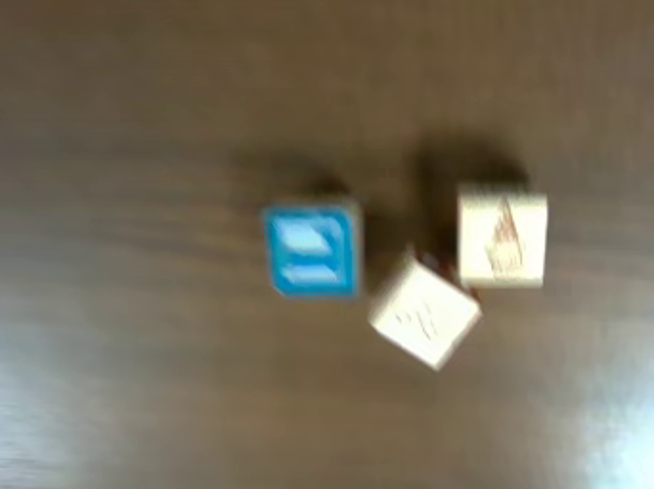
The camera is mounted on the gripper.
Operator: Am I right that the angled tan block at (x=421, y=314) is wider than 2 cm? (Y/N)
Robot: Y
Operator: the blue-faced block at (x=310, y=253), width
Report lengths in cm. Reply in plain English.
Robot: Probably around 3.3 cm.
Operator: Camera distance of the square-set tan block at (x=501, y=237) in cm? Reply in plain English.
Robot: Roughly 22.5 cm from the viewpoint.
